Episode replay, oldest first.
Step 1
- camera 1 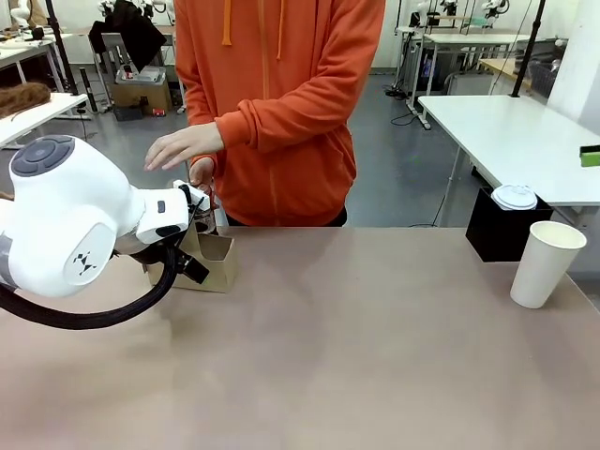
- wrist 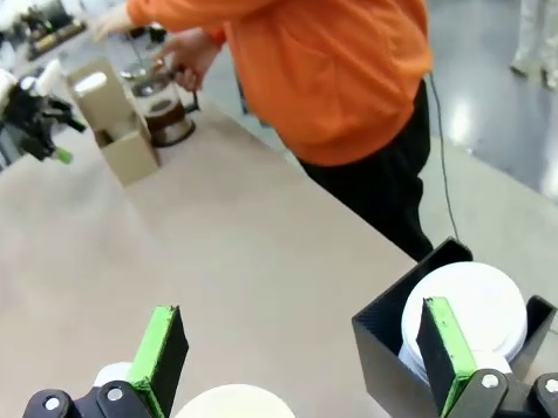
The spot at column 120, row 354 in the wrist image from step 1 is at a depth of 20 in.
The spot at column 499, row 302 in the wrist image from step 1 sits 10 in from the camera.
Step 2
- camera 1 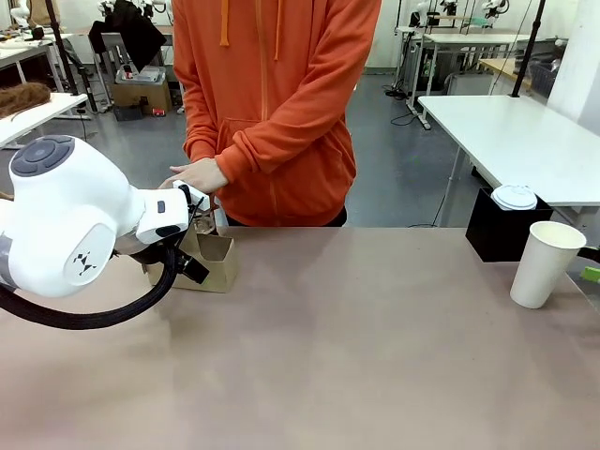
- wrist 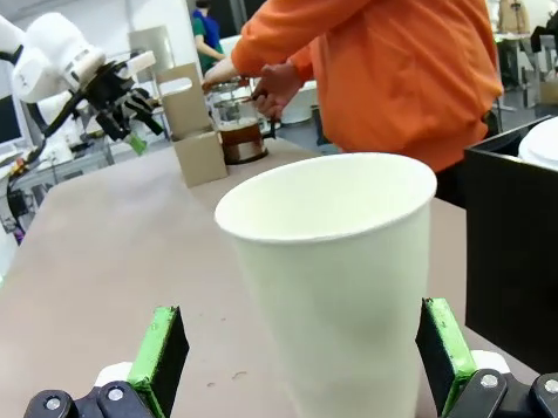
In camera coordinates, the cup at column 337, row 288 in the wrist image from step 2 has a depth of 5 in.
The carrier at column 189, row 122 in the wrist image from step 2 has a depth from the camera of 33 in.
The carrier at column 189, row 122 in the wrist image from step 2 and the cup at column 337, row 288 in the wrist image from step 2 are 30 in apart.
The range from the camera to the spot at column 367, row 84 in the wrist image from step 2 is 25 in.
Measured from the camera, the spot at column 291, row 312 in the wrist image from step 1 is 19 in away.
